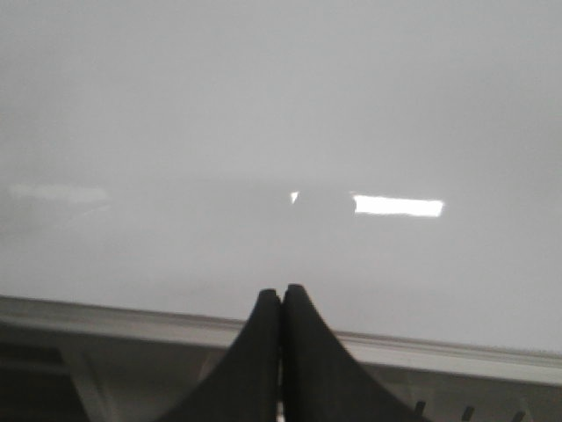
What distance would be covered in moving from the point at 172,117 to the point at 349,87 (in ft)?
0.382

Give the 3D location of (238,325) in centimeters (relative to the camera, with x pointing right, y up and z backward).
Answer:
(-3.0, -8.1, -28.3)

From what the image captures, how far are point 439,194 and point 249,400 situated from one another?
0.226 metres

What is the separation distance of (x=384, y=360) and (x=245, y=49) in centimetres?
21.2

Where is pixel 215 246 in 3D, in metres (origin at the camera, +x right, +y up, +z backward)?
(-0.046, -0.030, -0.284)

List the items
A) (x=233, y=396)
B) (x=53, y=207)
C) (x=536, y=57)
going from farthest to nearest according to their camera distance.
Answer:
(x=53, y=207) → (x=536, y=57) → (x=233, y=396)

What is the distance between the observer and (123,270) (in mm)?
293

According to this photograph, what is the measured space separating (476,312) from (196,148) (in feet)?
0.671

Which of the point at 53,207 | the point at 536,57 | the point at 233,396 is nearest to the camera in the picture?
the point at 233,396

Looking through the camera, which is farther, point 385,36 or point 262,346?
point 385,36

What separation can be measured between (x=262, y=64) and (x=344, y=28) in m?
0.055

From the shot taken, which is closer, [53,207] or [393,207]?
[393,207]

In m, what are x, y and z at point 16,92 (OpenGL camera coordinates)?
(-0.184, 0.075, -0.298)

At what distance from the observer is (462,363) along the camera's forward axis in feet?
0.864

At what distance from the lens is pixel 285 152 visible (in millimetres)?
275

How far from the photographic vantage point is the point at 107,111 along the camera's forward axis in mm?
289

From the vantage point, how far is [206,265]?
0.936 feet

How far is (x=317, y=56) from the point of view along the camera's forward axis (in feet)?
0.884

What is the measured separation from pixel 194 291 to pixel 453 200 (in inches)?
6.92

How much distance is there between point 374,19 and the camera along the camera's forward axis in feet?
0.865

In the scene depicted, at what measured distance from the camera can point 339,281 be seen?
0.275 m

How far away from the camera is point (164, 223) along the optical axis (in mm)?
288
